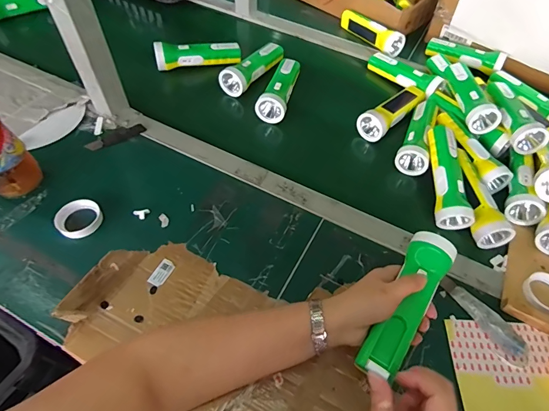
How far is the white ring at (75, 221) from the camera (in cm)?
48.9
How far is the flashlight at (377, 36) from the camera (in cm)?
84.0
